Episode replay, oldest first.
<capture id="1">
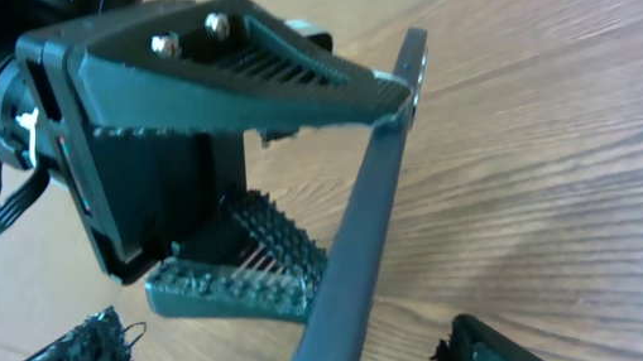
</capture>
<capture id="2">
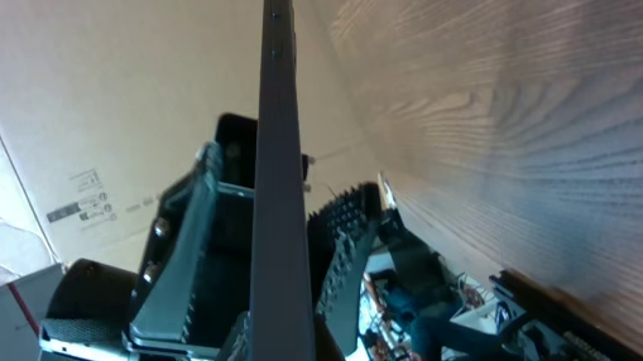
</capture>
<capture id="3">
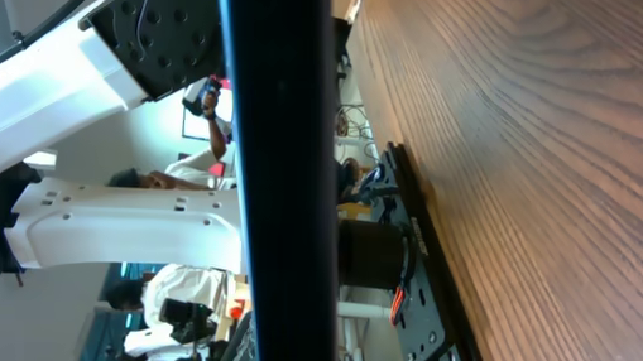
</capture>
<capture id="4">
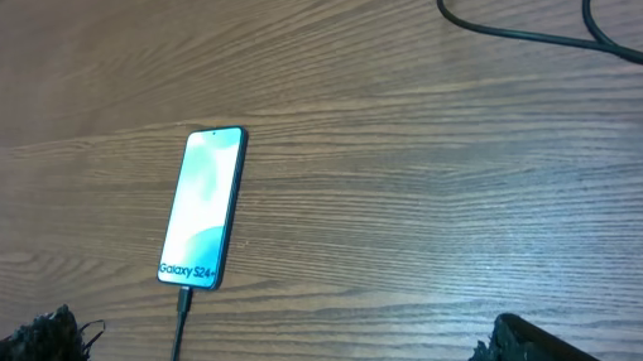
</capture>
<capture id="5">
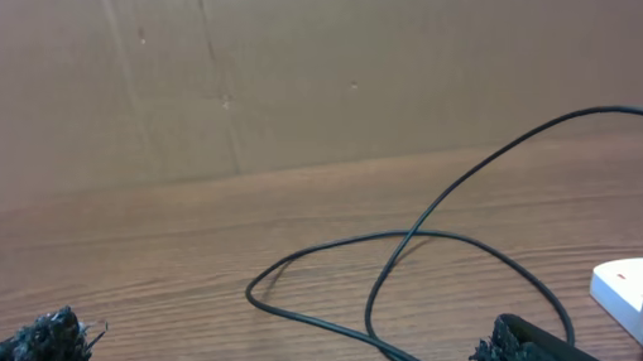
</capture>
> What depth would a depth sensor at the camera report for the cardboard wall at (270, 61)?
58.1 cm.
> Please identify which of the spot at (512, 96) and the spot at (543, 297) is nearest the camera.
The spot at (543, 297).
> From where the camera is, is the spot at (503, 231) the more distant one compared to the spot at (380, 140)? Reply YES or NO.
NO.
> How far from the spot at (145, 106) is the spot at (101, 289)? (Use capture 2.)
61.1 cm.
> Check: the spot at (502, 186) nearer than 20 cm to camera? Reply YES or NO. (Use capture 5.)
NO.
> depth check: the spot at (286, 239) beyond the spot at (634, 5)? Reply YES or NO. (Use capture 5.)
NO.
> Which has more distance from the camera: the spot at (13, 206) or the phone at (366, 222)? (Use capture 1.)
The spot at (13, 206).
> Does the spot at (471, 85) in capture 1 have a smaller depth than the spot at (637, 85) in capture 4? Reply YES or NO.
NO.
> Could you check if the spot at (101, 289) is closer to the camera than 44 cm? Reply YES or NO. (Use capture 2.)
YES.
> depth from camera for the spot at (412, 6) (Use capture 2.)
41.5 cm.
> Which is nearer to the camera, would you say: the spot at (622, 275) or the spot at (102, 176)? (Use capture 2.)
The spot at (622, 275).
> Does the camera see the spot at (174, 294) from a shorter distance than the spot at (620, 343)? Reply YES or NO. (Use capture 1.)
YES.
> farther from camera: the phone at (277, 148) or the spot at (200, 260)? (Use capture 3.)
The spot at (200, 260).
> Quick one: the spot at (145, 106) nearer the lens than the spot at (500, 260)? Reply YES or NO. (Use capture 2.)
NO.
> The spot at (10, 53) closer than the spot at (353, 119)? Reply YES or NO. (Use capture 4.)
NO.
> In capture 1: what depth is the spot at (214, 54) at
12.0 cm.
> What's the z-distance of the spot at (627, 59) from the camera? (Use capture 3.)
23.3 cm.
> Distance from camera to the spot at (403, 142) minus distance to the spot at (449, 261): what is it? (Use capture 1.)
-20.6 cm.
